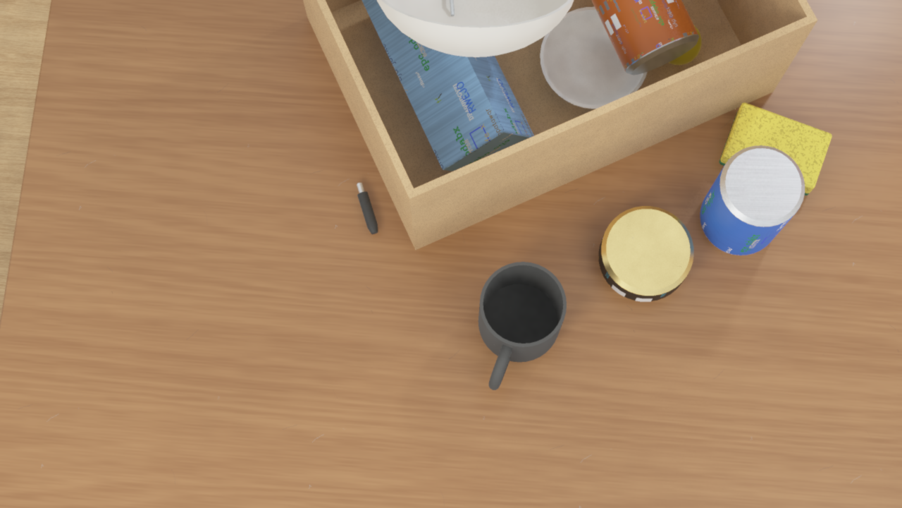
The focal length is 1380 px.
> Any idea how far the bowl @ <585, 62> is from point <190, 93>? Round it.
0.4 m
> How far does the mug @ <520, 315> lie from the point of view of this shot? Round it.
1.3 m
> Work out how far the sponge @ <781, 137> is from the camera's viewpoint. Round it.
1.3 m
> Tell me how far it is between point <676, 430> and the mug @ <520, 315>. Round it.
0.2 m
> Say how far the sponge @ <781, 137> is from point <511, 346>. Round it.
0.3 m
